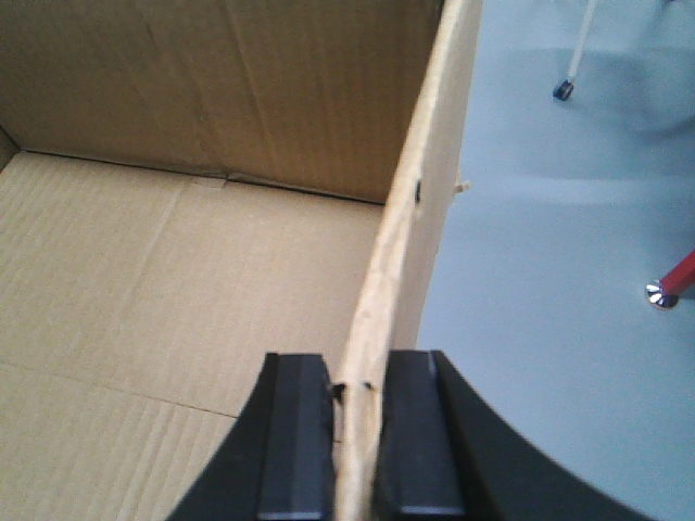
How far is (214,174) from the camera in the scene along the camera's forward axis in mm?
369

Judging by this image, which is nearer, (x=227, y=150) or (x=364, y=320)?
(x=364, y=320)

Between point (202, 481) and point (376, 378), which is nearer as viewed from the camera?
point (202, 481)

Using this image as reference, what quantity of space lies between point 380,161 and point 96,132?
19.1 centimetres

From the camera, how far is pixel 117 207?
0.364 m

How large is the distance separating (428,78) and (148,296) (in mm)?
235

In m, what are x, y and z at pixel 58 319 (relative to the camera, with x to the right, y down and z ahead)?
(-0.170, 0.046, 0.320)

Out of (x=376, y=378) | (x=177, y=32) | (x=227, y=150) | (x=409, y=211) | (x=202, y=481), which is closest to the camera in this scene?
(x=202, y=481)

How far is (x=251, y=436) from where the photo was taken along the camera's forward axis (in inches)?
3.39

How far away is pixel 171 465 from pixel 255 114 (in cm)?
19.1

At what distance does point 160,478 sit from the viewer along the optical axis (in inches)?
10.37

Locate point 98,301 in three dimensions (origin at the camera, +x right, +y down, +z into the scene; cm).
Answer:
(-14.9, 3.6, 32.7)

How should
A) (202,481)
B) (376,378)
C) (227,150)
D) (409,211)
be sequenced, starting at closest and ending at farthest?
1. (202,481)
2. (376,378)
3. (409,211)
4. (227,150)

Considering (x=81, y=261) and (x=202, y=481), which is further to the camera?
(x=81, y=261)

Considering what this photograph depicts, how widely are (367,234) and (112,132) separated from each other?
0.179 metres

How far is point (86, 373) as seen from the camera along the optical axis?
301mm

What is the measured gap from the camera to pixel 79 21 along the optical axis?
0.276 meters

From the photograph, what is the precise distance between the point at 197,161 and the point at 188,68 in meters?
0.081

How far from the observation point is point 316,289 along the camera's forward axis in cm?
31.8

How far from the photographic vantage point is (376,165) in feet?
1.042

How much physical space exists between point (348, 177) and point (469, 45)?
14.4 cm

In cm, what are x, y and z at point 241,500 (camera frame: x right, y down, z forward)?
(-1.4, 3.4, 7.1)

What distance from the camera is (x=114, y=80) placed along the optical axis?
30.9cm
